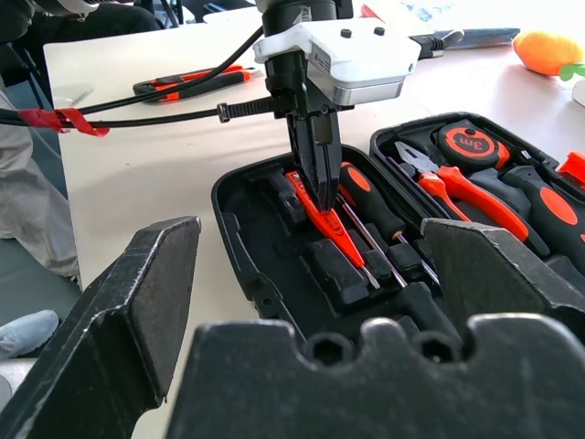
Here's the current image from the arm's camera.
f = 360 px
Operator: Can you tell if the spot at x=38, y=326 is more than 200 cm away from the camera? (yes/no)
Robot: No
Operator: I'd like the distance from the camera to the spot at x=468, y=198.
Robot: About 0.28 m
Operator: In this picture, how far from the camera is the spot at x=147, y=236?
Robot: About 0.08 m
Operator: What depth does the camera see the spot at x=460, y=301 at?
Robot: About 0.08 m
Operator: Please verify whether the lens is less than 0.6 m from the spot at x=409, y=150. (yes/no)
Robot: Yes
